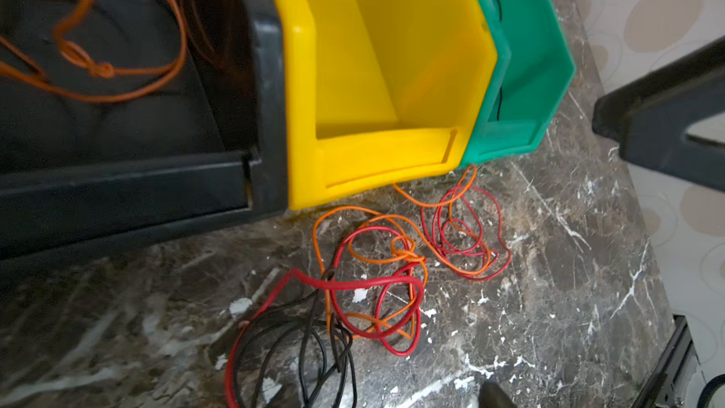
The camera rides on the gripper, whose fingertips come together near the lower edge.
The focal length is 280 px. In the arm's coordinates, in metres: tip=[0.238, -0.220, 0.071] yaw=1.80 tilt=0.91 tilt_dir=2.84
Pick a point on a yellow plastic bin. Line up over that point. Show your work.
Yellow plastic bin: pixel (391, 59)
Where the gripper would land: (319, 377)
Gap right in the picture ≈ 0.032 m
Gap up in the picture ≈ 0.195 m
Picture right, in the arm's axes = (cos(yaw), sin(yaw)) = (cos(1.80), sin(1.80)) = (-0.227, 0.974)
Picture up, in the arm's axes = (-sin(yaw), cos(yaw)) = (-0.974, -0.227)
Move = gap right × picture right + gap up × picture up = 0.032 × (-0.227, 0.974) + 0.195 × (-0.974, -0.227) = (-0.197, -0.013) m
Goal = tip + move = (0.238, -0.220) + (-0.197, -0.013) = (0.041, -0.233) m
Length of the move = √((-0.197)² + (-0.013)²) = 0.197 m
Lined up before moving (within 0.02 m)? 0.197 ≥ 0.02, so no
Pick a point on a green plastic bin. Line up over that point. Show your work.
Green plastic bin: pixel (535, 68)
Where the gripper would land: (319, 377)
Gap right in the picture ≈ 0.154 m
Gap up in the picture ≈ 0.223 m
Picture right, in the arm's axes = (cos(yaw), sin(yaw)) = (cos(1.80), sin(1.80)) = (-0.227, 0.974)
Picture up, in the arm's axes = (-sin(yaw), cos(yaw)) = (-0.974, -0.227)
Move = gap right × picture right + gap up × picture up = 0.154 × (-0.227, 0.974) + 0.223 × (-0.974, -0.227) = (-0.252, 0.099) m
Goal = tip + move = (0.238, -0.220) + (-0.252, 0.099) = (-0.014, -0.121) m
Length of the move = √((-0.252)² + 0.099²) = 0.271 m
Lined up before moving (within 0.02 m)? 0.271 ≥ 0.02, so no
